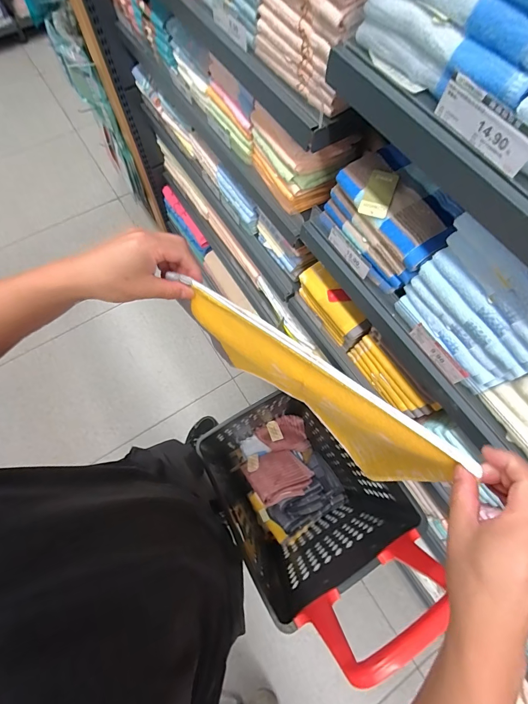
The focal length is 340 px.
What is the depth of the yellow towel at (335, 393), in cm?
51.0
